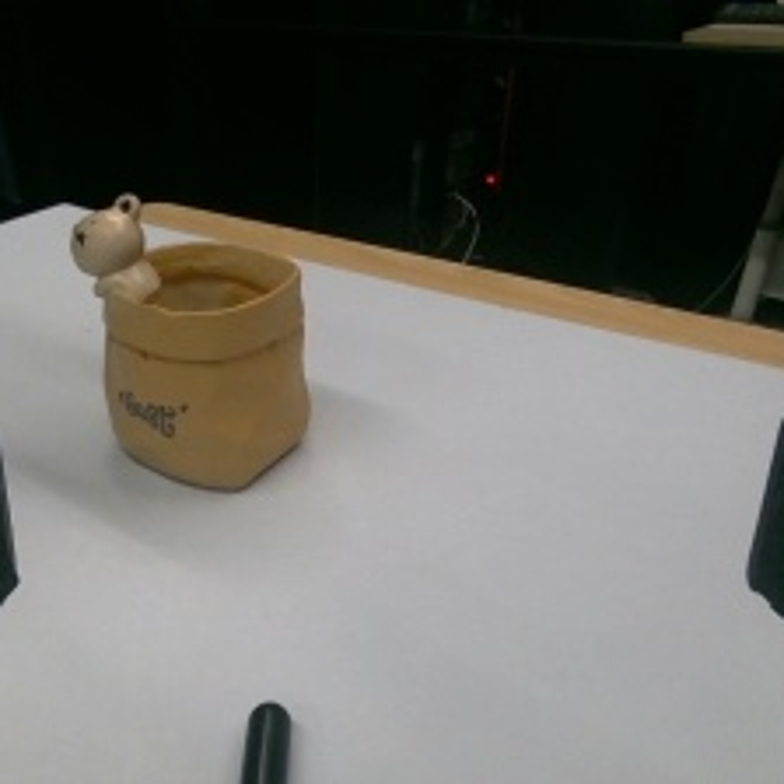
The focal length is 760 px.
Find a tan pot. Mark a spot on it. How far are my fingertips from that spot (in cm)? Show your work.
Where the fingertips would meet: pixel (376, 464), depth ≈ 11.2 cm
Tan pot: pixel (201, 369), depth ≈ 27.0 cm
Forward = object depth - fingertip depth = 27.0 - 11.2 = 15.8 cm
Right of the fingertips ≈ -5.0 cm
Down from the fingertips ≈ -2.4 cm
Straight-line distance = √(forward² + right² + down²) = √(15.8² + (-5.0)² + (-2.4)²) = 16.7 cm
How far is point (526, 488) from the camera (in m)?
0.297
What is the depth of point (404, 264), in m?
0.558
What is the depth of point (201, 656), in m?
0.230
